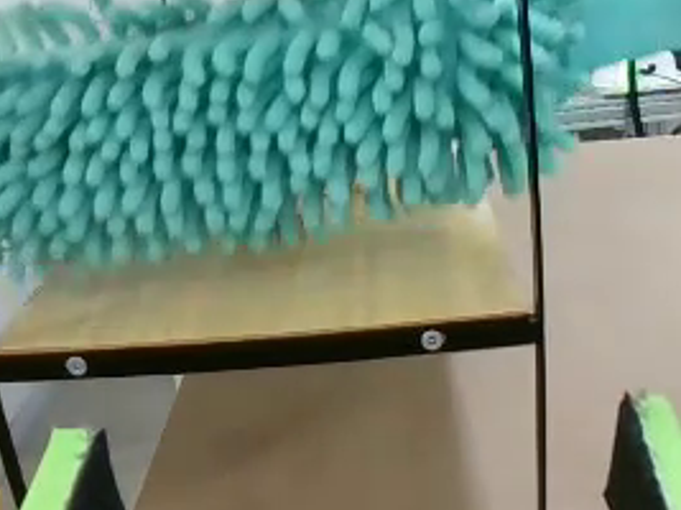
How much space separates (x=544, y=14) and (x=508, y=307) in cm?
10.2

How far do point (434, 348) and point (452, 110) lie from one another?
0.08m

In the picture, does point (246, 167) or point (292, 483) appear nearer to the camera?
point (246, 167)

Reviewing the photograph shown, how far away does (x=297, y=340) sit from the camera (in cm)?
31.7

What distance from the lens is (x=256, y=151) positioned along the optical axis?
0.32 meters

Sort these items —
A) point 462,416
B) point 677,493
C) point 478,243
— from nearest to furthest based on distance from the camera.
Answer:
point 677,493 → point 478,243 → point 462,416

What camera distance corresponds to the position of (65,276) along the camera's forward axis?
0.38m

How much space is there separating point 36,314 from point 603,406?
0.35 metres

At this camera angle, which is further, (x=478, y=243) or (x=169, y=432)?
(x=169, y=432)

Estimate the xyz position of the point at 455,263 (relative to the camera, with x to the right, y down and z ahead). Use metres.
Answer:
(0.045, 0.004, 0.361)

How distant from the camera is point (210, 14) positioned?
0.32 metres

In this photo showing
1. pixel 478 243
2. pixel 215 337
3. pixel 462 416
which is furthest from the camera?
pixel 462 416

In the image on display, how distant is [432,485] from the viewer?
19.46 inches

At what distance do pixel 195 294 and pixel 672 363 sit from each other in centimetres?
36.6

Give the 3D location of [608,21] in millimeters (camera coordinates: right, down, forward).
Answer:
(99, -84, 323)

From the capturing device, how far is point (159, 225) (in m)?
0.34

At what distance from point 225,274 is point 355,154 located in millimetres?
83

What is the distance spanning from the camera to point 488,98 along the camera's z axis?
12.16 inches

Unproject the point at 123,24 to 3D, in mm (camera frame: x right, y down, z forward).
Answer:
(-77, -82, 316)

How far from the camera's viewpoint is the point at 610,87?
1960mm

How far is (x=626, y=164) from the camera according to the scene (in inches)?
38.88

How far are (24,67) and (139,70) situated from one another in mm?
43

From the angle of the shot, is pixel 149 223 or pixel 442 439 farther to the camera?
pixel 442 439
